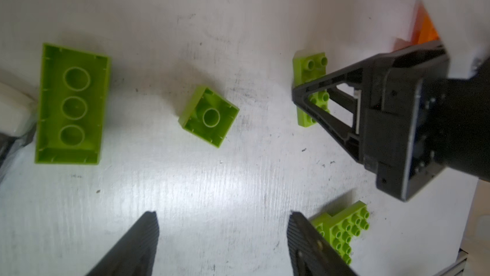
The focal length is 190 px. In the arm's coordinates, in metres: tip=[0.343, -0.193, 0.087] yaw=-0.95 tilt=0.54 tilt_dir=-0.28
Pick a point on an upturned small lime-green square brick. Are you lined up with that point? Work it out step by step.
Upturned small lime-green square brick: pixel (209, 116)
Going straight down, the gripper lands at: (186, 166)
Offset right in the picture ≈ 0.013 m
Offset up in the picture ≈ 0.040 m
Picture right, in the arm's axes = (cos(yaw), sin(yaw)) = (cos(-0.95), sin(-0.95)) = (0.582, -0.813)
Picture up, in the arm's axes = (-sin(yaw), cos(yaw)) = (0.813, 0.582)
Move = offset right * picture right + offset up * picture up = 0.013 * (0.582, -0.813) + 0.040 * (0.813, 0.582) = (0.040, 0.013) m
New position = tip + move = (0.343, -0.193) + (0.040, 0.013) = (0.383, -0.180) m
Distance to move = sqrt(0.040^2 + 0.013^2) = 0.042 m
Lined up (within 0.02 m)? 0.042 >= 0.02, so no
